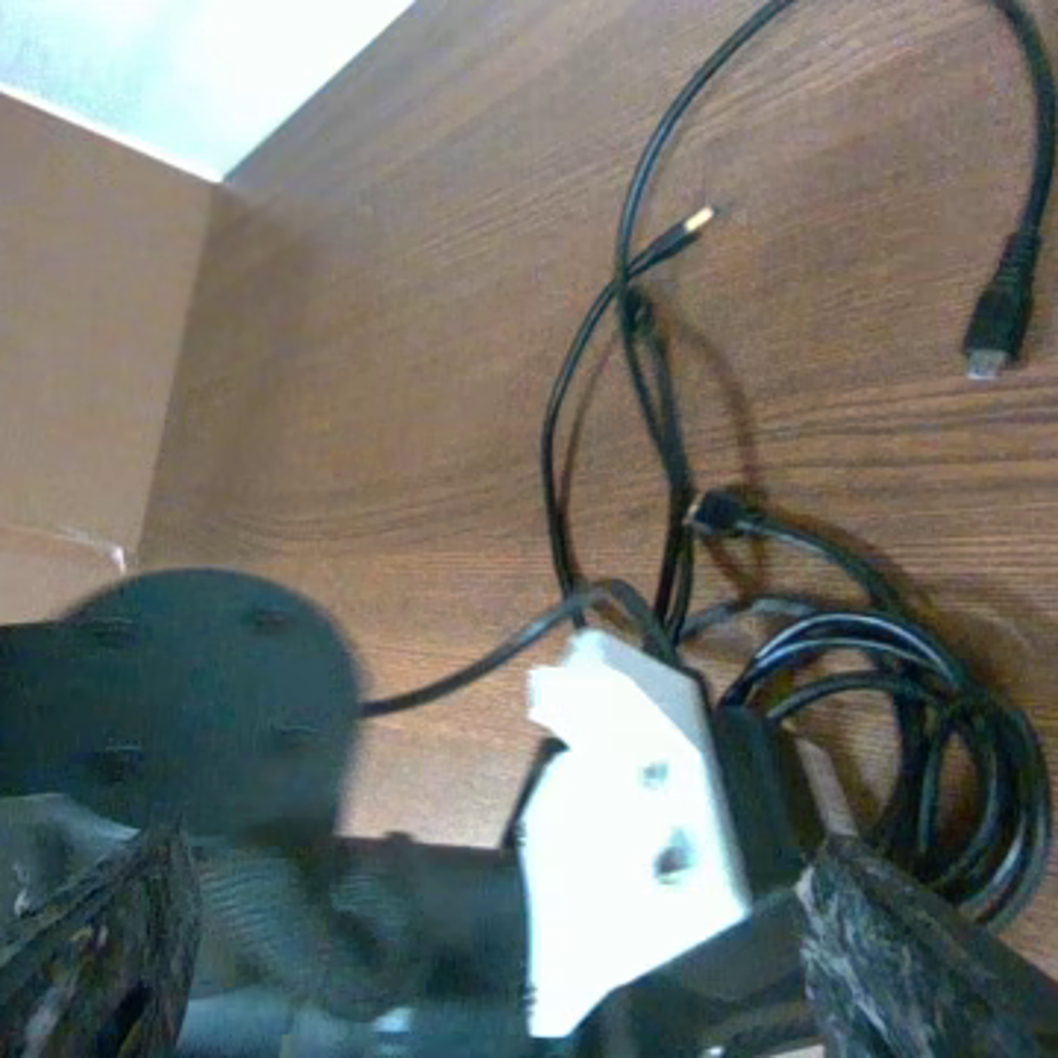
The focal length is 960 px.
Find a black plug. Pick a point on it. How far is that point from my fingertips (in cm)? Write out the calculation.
Where the fingertips would meet: pixel (507, 877), depth ≈ 9.5 cm
Black plug: pixel (1003, 310), depth ≈ 28.7 cm
Ahead = object depth − fingertip depth = 28.7 − 9.5 = 19.2 cm
Right of the fingertips ≈ 15.0 cm
Down from the fingertips ≈ -10.0 cm
Distance = √(ahead² + right² + down²) = √(19.2² + 15.0² + (-10.0)²) = 26.3 cm
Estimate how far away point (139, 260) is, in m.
0.97
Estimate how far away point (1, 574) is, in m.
0.88
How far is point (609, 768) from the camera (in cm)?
19.3
